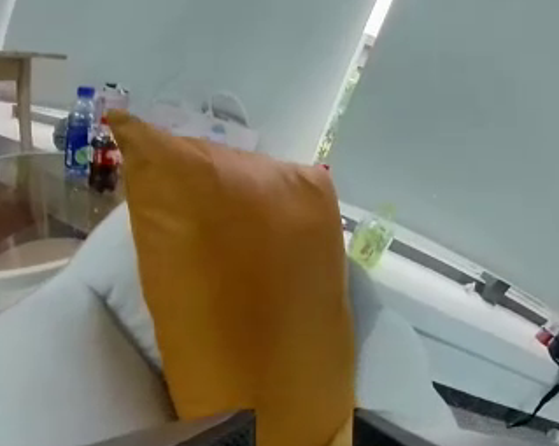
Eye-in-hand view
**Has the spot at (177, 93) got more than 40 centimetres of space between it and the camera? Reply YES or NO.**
YES

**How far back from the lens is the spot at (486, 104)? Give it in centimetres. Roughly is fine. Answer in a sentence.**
The depth is 65 centimetres.

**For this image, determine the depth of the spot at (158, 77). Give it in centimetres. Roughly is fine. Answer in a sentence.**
The depth is 89 centimetres.

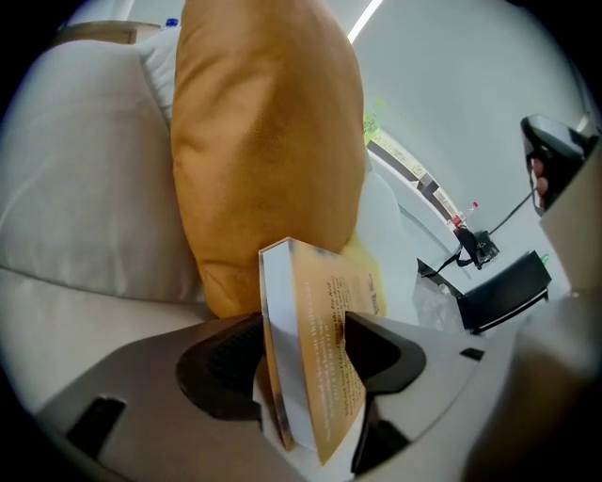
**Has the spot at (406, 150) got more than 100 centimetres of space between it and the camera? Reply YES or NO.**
NO

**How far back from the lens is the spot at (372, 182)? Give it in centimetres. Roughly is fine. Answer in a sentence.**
The depth is 44 centimetres.

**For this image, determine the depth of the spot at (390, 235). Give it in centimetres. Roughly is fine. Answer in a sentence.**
The depth is 40 centimetres.

